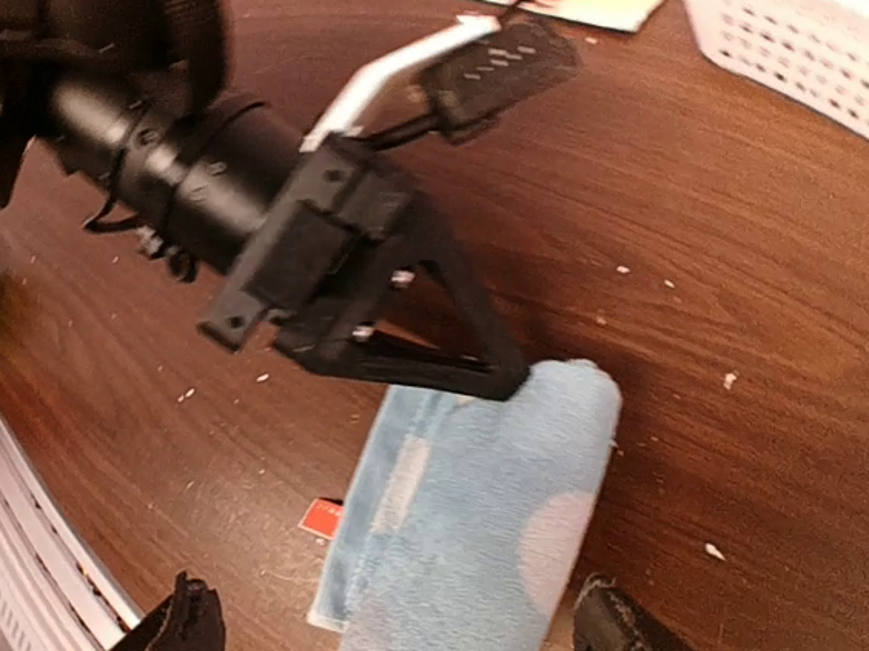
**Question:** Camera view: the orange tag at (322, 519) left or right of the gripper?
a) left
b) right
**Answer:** a

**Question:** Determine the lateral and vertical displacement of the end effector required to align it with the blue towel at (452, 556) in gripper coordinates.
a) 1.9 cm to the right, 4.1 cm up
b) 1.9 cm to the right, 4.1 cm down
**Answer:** b

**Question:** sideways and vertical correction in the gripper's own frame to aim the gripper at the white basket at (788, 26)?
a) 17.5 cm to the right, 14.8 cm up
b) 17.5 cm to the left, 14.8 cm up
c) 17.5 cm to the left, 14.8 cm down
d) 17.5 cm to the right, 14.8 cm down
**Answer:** a

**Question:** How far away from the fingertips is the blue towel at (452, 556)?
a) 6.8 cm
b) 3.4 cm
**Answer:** a

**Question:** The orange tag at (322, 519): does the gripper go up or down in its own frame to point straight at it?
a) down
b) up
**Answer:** a

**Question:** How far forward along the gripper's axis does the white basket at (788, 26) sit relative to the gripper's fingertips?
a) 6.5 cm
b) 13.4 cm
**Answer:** b

